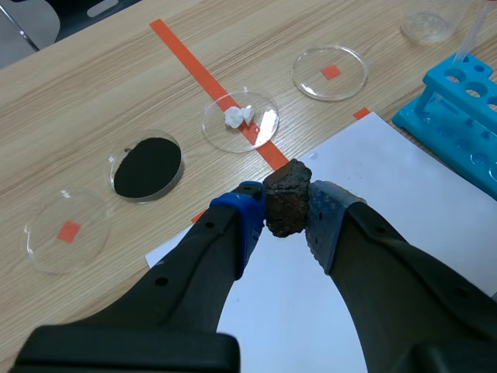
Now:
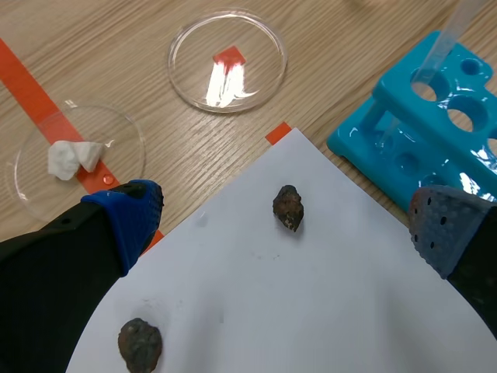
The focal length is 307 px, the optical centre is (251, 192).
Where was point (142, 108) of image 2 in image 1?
[277, 95]
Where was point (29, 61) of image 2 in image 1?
[210, 67]
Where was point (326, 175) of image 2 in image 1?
[391, 137]
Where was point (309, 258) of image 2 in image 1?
[379, 180]
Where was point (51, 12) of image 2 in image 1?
[222, 42]
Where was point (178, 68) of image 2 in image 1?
[299, 75]
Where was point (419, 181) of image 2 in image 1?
[452, 141]
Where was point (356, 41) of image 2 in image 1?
[413, 65]
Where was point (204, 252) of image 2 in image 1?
[314, 172]
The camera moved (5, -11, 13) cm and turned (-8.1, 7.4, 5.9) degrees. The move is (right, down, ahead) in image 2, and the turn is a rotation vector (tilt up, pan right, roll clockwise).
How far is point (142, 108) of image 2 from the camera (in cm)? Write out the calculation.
In image 1: (277, 95)
Lens distortion: small
Without the rotation = (277, 95) rotated by (8.1, -7.4, -5.9) degrees = (225, 45)
Shift in x = 225 - 142 = 83 px
Pixels from centre = 225 - 251 = -26 px
Depth = (focal length × move right - pixels from centre × move ahead) / shift = (307 × 5 - (-26) × 13) / 83 = (1535 - (-338)) / 83 = 1873 / 83 = 22.6 cm
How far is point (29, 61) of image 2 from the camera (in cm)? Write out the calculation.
In image 1: (210, 67)
Lens distortion: small
Without the rotation = (210, 67) rotated by (8.1, -7.4, -5.9) degrees = (148, 16)
Shift in x = 148 - 29 = 119 px
Pixels from centre = 148 - 251 = -103 px
Depth = (focal length × move right - pixels from centre × move ahead) / shift = (307 × 5 - (-103) × 13) / 119 = (1535 - (-1339)) / 119 = 2874 / 119 = 24.2 cm
